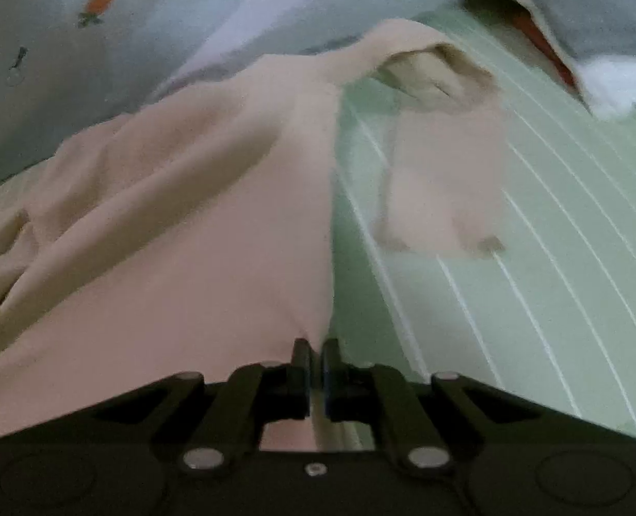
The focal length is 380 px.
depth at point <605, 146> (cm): 27.1
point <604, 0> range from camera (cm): 23.9
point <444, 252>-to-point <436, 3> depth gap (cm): 16.4
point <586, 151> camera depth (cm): 27.1
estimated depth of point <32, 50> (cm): 30.5
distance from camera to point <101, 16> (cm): 31.6
